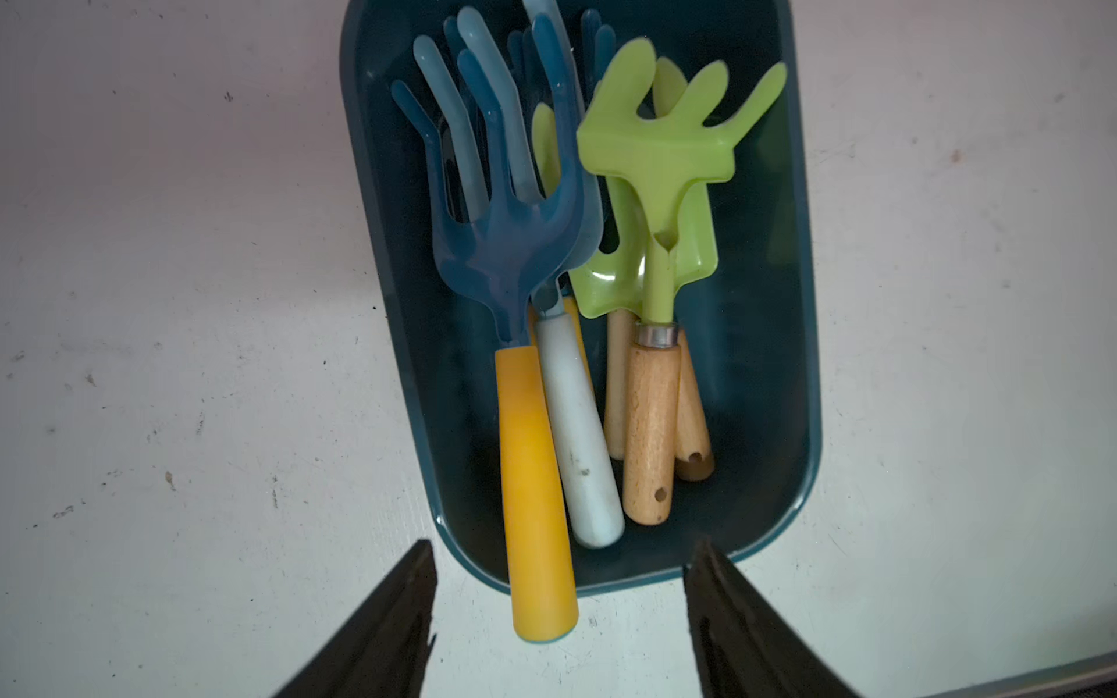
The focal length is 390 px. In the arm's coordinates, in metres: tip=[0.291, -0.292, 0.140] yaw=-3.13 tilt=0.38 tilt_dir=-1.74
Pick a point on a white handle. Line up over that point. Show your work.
White handle: at (580, 434)
Going straight down, the gripper lands at: (549, 470)
Gap right in the image: about 0.014 m
Gap up in the image: about 0.005 m
Image right, in the arm's axes = (cos(yaw), sin(yaw)) = (cos(-3.13), sin(-3.13)) = (-1.000, -0.012)
Image up, in the arm's axes = (-sin(yaw), cos(yaw)) = (0.012, -1.000)
Move = gap right * image right + gap up * image up = 0.014 * (-1.000, -0.012) + 0.005 * (0.012, -1.000) = (-0.014, -0.005) m
Goal = tip + move = (0.291, -0.292) + (-0.014, -0.005) = (0.277, -0.297) m
Length of the move = sqrt((-0.014)^2 + (-0.005)^2) = 0.015 m
Already lined up (within 0.02 m)? 0.015 < 0.02, so yes
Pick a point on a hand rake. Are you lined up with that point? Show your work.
Hand rake: at (501, 254)
Going straight down, the gripper lands at: (549, 470)
Gap right in the image: about -0.018 m
Gap up in the image: about 0.077 m
Image right, in the arm's axes = (cos(yaw), sin(yaw)) = (cos(-3.13), sin(-3.13)) = (-1.000, -0.012)
Image up, in the arm's axes = (-sin(yaw), cos(yaw)) = (0.012, -1.000)
Move = gap right * image right + gap up * image up = -0.018 * (-1.000, -0.012) + 0.077 * (0.012, -1.000) = (0.019, -0.077) m
Goal = tip + move = (0.291, -0.292) + (0.019, -0.077) = (0.310, -0.369) m
Length of the move = sqrt(0.019^2 + (-0.077)^2) = 0.079 m
Lined up (within 0.02 m)? 0.079 >= 0.02, so no
